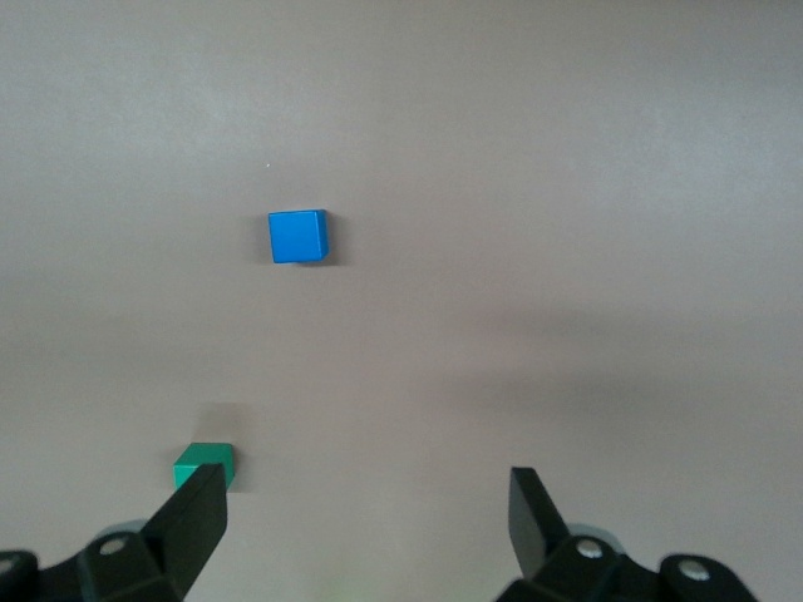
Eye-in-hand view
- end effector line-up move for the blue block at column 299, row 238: 0.09 meters to the left / 0.09 meters up
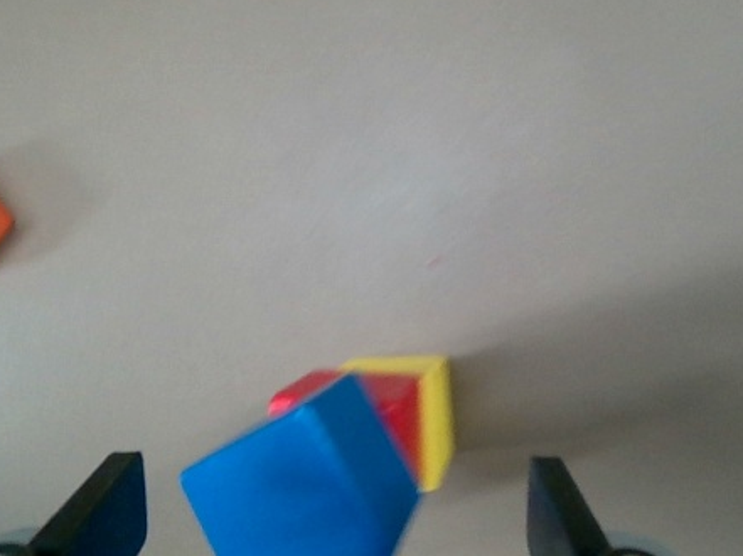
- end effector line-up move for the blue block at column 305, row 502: 0.01 meters to the left / 0.01 meters down
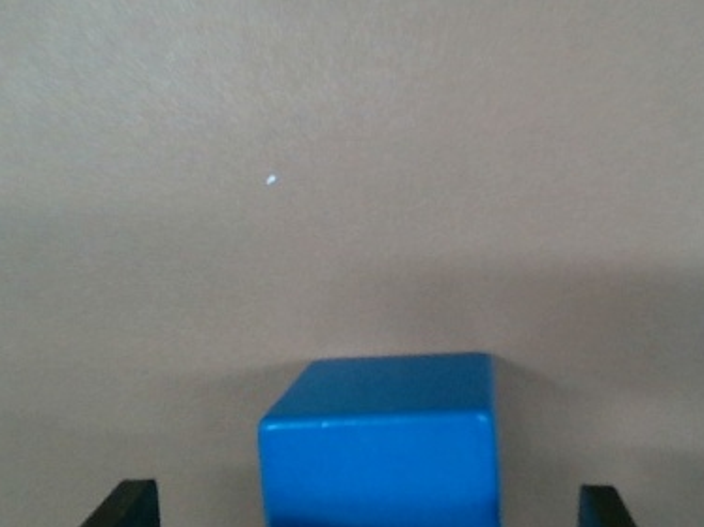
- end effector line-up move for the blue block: 0.00 meters to the right / 0.02 meters up
